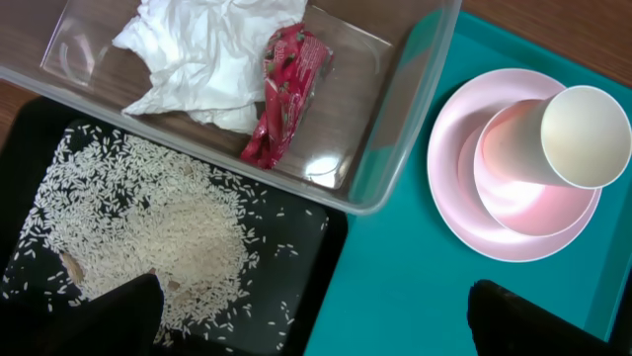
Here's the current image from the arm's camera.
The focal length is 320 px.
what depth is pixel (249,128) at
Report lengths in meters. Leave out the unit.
0.285
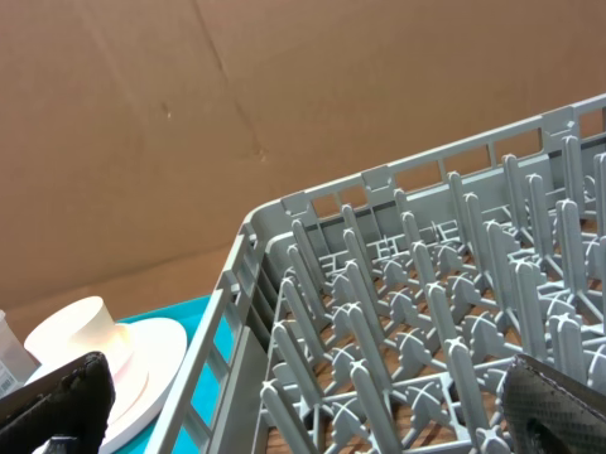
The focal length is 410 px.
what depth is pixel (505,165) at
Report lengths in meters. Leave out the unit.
0.411
